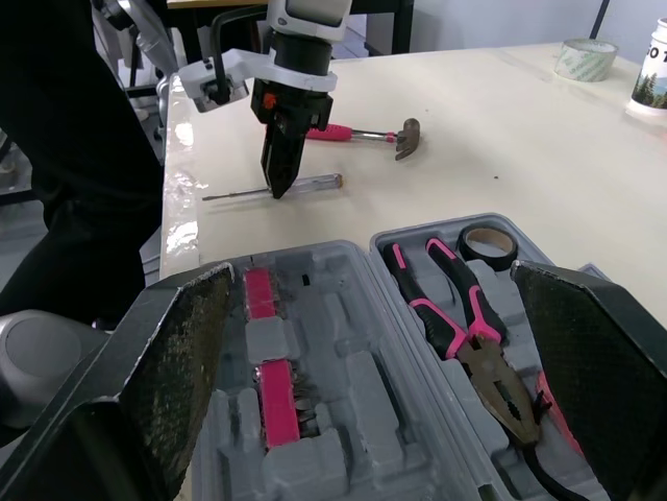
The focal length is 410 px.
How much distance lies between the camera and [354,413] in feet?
0.693

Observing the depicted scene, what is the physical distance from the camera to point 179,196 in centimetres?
39.7

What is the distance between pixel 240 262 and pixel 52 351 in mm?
202

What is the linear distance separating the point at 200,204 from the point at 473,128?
1.067 feet

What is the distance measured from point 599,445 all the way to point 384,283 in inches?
8.07

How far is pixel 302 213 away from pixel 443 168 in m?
0.157

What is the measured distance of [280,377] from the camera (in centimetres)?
22.2

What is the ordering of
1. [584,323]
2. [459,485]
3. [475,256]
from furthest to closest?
[475,256], [459,485], [584,323]

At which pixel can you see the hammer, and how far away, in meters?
[359,134], 0.457 meters

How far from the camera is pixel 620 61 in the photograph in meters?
0.679

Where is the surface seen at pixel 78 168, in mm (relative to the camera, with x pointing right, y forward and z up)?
(-480, 768, 156)

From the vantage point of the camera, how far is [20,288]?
73.7 cm

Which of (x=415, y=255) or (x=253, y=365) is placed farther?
(x=415, y=255)

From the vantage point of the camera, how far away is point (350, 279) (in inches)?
11.13

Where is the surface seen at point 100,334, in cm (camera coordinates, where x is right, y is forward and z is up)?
(-22.7, 39.8, -8.1)

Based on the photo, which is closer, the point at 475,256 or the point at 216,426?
the point at 216,426

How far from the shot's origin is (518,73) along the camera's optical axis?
64.5cm

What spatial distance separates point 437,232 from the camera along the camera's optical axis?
0.304 metres
